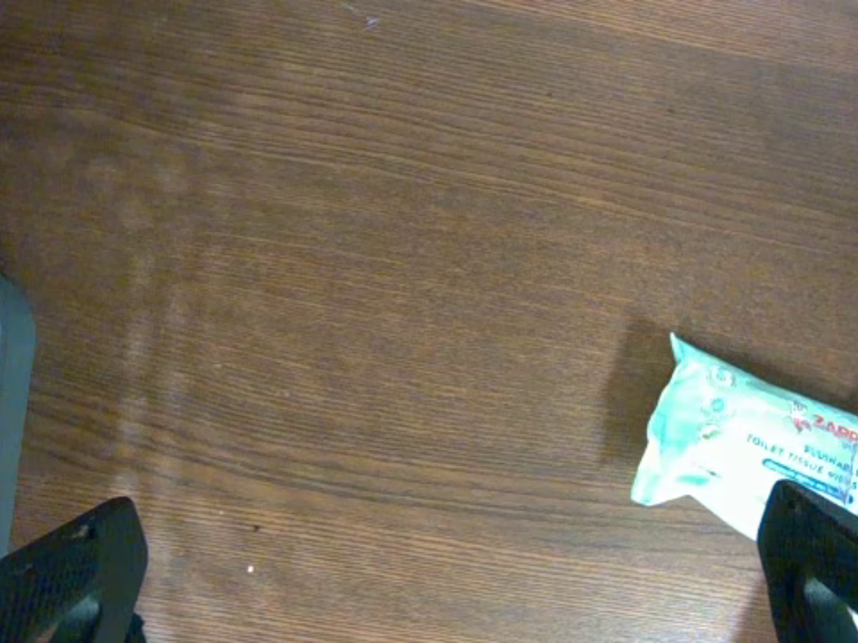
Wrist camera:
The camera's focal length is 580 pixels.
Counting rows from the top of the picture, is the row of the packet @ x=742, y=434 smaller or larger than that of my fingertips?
smaller

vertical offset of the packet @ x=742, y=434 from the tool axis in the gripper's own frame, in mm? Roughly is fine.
down by 91

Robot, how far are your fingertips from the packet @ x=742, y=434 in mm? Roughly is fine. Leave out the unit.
221

